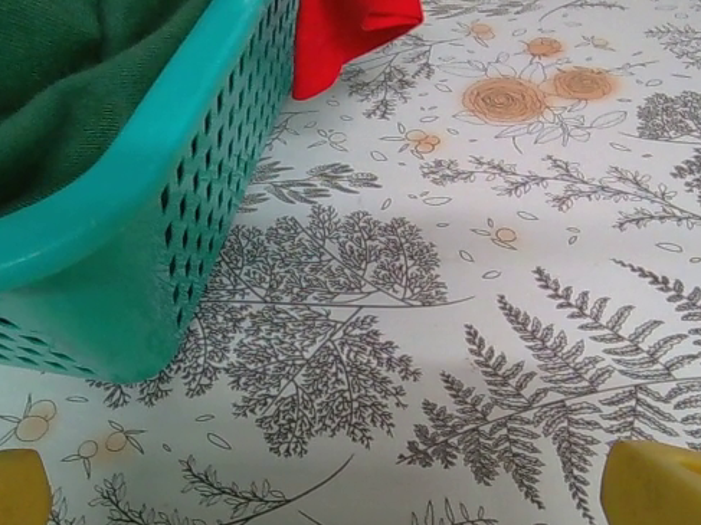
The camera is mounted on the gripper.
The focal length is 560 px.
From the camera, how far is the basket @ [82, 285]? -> ~5 in
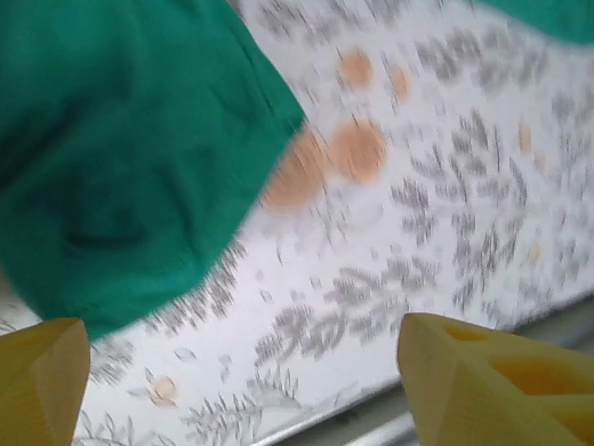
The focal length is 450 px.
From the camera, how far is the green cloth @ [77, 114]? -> ~6 in
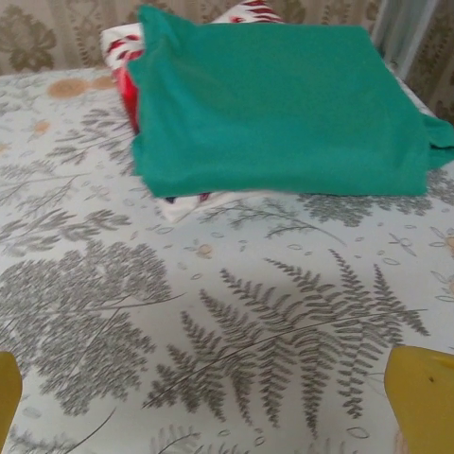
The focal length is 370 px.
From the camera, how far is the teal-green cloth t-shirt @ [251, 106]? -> ~10 in
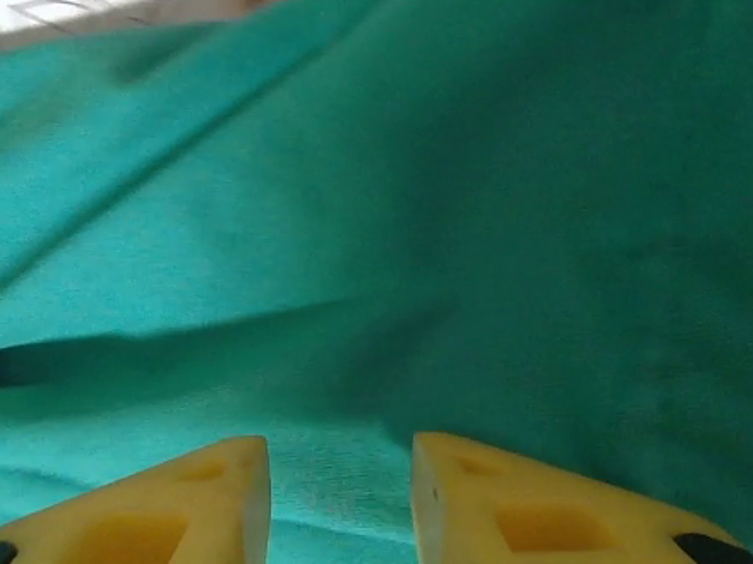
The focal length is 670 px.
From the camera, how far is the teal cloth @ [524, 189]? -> ~4 in
